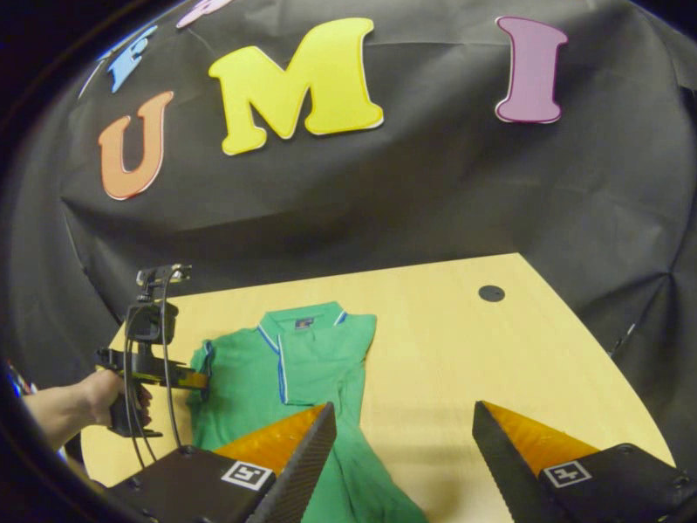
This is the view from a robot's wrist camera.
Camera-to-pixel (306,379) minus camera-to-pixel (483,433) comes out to 272mm.
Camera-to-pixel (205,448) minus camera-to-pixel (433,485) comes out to 66mm.
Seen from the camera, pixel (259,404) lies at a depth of 349mm.
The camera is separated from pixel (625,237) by 400mm.
